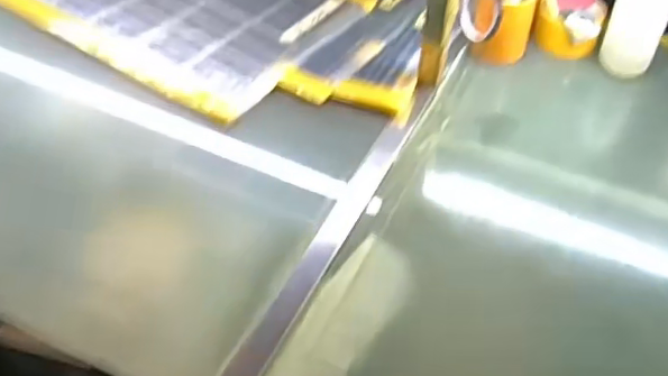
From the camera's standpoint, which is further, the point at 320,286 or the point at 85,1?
the point at 85,1

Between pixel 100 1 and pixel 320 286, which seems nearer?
pixel 320 286

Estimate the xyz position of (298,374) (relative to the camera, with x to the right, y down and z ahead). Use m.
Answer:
(-0.030, 0.168, 0.647)

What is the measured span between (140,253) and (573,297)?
47.0 centimetres

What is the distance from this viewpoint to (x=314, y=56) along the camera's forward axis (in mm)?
922

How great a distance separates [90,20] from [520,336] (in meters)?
0.72

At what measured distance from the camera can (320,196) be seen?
2.585 feet

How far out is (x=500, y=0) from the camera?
0.86 meters

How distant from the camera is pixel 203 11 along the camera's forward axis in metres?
0.98

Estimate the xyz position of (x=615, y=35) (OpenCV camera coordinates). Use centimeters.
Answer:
(39.9, -21.5, 90.3)

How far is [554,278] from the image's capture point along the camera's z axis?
0.72m

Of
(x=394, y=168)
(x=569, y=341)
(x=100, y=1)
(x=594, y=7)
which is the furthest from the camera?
(x=100, y=1)

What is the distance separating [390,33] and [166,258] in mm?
436

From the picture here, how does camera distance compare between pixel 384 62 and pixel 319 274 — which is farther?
pixel 384 62

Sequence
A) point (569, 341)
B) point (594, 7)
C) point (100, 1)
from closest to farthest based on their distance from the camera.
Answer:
point (569, 341) < point (594, 7) < point (100, 1)

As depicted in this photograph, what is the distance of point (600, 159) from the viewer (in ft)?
3.37

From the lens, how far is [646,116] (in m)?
0.97

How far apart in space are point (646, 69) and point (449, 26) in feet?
1.01

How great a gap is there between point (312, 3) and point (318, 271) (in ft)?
1.49

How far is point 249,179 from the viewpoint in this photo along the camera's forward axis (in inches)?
32.50

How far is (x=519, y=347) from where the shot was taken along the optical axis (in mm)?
729

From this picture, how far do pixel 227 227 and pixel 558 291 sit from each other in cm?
37.3

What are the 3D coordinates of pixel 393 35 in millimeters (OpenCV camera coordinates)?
(87, -221, 953)
